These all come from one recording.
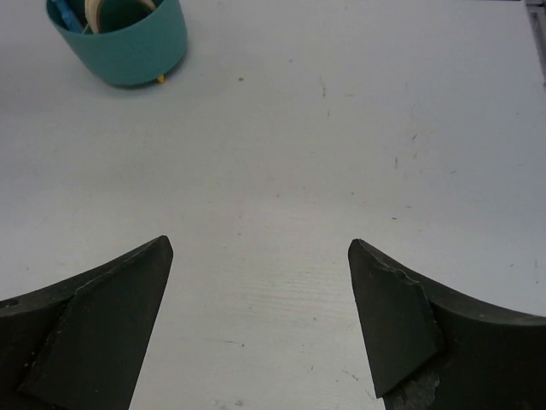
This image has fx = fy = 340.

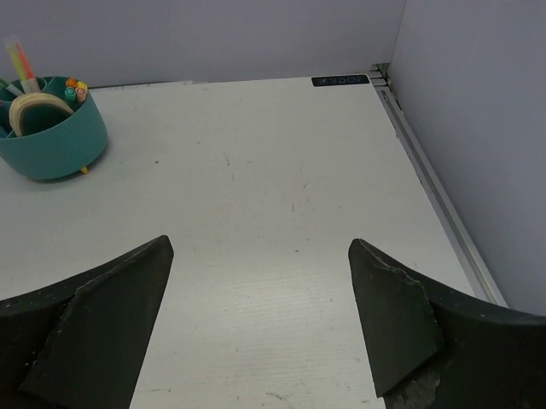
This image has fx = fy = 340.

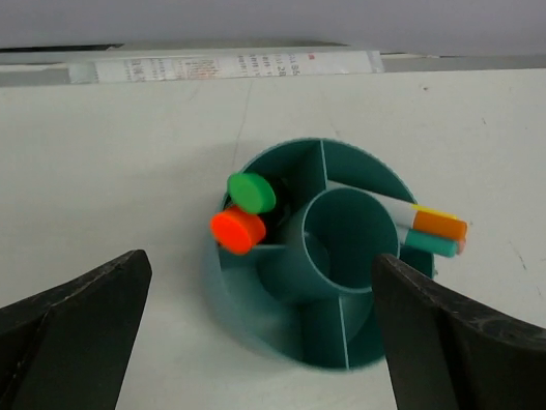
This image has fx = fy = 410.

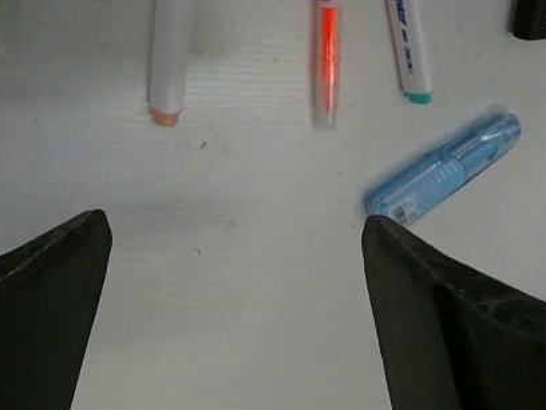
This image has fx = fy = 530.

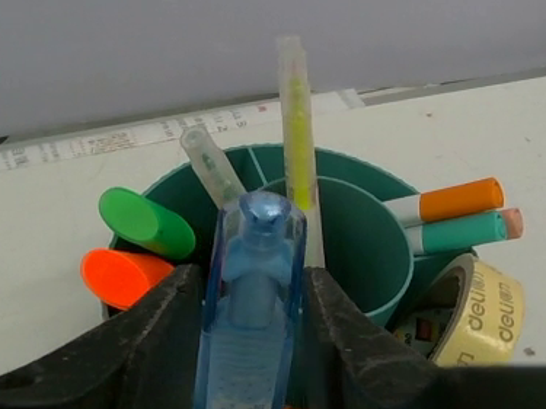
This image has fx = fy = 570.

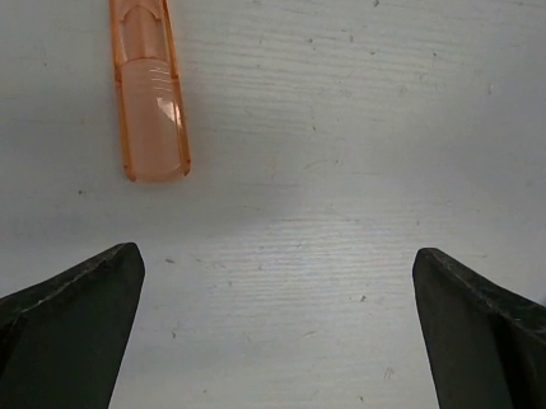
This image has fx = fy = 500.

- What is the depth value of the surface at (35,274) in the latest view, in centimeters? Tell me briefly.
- Somewhere near 21.6 cm.
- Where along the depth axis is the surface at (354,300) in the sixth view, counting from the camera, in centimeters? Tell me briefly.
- I'd say 24.4 cm.
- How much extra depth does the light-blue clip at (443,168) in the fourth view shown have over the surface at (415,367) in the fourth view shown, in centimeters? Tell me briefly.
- It's 15.1 cm deeper.
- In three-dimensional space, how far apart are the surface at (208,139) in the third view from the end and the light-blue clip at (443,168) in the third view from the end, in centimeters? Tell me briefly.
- About 11.6 cm.
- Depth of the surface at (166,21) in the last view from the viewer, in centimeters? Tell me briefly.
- It's about 19.8 cm away.
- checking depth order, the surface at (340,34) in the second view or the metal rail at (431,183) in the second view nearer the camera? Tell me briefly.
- Pretty sure it's the metal rail at (431,183) in the second view.
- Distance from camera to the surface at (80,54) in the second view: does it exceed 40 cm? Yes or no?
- yes
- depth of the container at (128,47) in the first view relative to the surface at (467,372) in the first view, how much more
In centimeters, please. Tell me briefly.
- by 31.5 cm
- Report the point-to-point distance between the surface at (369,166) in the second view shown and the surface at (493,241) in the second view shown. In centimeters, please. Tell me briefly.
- 18.9 cm or so.
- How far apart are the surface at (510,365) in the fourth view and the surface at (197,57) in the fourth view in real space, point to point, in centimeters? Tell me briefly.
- I get 16.3 cm.
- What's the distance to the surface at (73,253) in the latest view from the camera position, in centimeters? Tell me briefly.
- Depth: 21.7 cm.
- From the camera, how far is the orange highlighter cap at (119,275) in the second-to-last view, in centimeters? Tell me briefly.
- I'd say 18.0 cm.
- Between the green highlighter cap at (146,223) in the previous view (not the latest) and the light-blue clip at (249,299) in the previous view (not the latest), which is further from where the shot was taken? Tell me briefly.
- the green highlighter cap
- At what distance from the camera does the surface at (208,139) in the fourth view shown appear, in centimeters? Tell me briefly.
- Estimated at 21.9 cm.
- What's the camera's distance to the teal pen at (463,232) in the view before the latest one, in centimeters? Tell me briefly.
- Roughly 21.6 cm.
